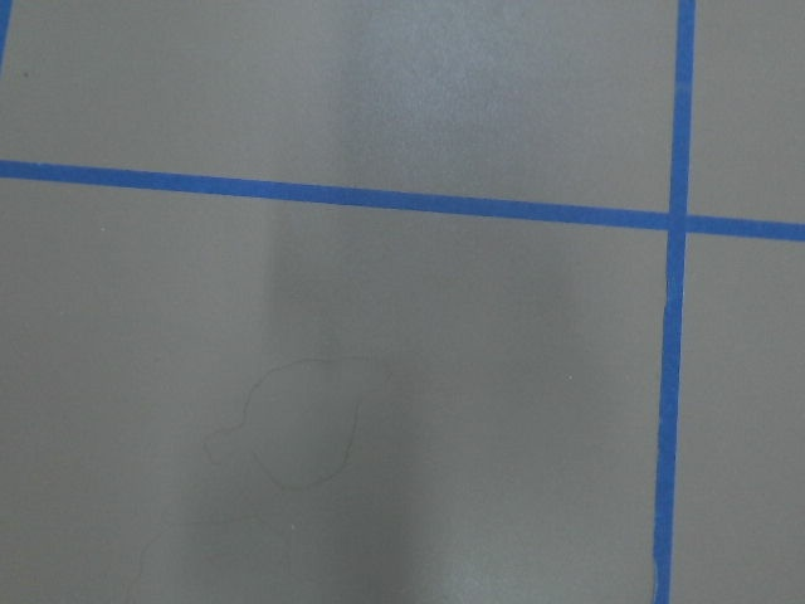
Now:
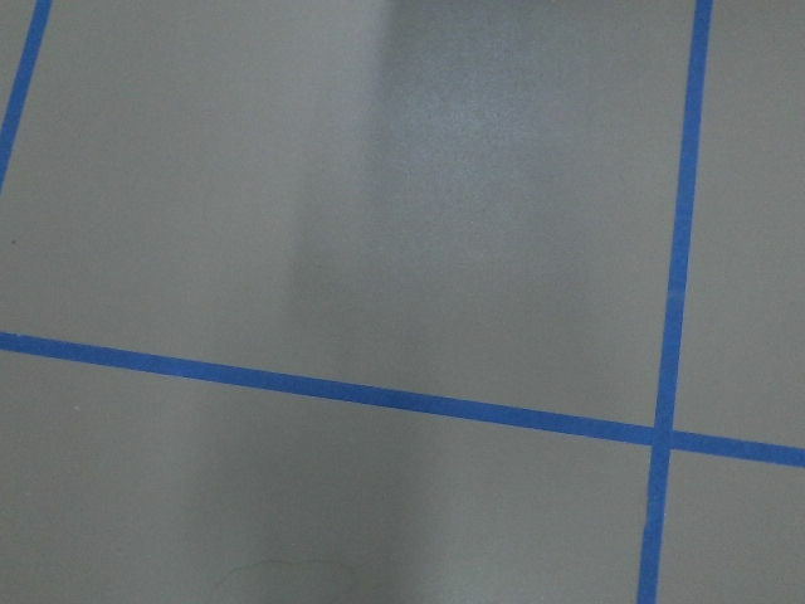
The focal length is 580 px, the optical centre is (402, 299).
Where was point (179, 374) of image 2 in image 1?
[202, 190]
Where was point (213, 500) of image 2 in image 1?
[244, 307]
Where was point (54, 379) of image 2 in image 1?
[78, 203]
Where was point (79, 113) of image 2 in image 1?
out of view
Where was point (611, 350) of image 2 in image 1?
[624, 142]
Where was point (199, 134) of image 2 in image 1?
out of view
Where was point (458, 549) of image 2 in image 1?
[486, 338]
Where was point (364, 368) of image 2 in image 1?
[383, 173]
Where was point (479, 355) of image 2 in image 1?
[496, 155]
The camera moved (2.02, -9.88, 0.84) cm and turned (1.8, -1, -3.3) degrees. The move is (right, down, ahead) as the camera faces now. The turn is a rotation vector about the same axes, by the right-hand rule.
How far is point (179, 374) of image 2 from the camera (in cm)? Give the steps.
In image 1: (202, 190)
Lens distortion: small
Without the rotation = (202, 190) rotated by (-1.8, 1, 3.3) degrees = (220, 198)
Parallax in y = 198 - 374 = -176 px
Pixels from centre = 198 - 299 = -101 px
Depth = (focal length * move down - pixels from centre * move ahead) / parallax = (580 * (-9.88) - (-101) * 0.84) / (-176) = (-5730.4 - (-84.84)) / (-176) = -5645.56 / (-176) = 32.1 cm
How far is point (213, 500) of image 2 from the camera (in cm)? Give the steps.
In image 1: (244, 307)
Lens distortion: small
Without the rotation = (244, 307) rotated by (-1.8, 1, 3.3) degrees = (254, 316)
Parallax in y = 316 - 500 = -184 px
Pixels from centre = 316 - 299 = 17 px
Depth = (focal length * move down - pixels from centre * move ahead) / parallax = (580 * (-9.88) - 17 * 0.84) / (-184) = (-5730.4 - 14.28) / (-184) = -5744.68 / (-184) = 31.2 cm
